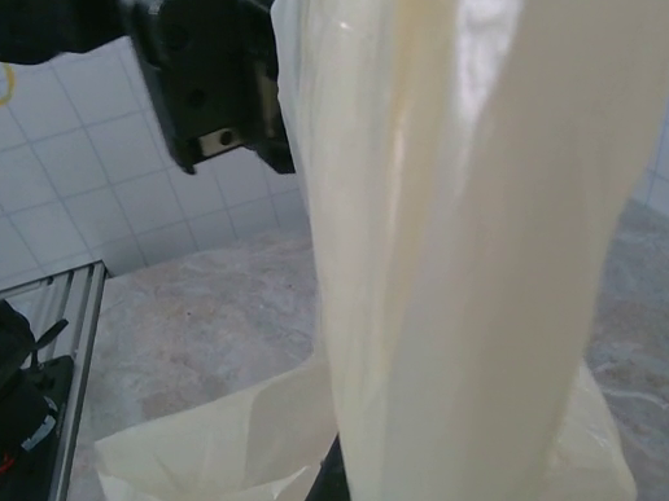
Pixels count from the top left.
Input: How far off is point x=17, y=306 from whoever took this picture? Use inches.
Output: 28.8 inches
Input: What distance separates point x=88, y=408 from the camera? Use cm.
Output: 54.3 centimeters
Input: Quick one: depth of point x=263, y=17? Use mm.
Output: 155 millimeters
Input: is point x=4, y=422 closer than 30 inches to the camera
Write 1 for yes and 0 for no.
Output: 1
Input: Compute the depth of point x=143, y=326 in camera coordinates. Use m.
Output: 0.643 meters
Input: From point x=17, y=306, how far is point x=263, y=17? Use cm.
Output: 72.9 centimeters
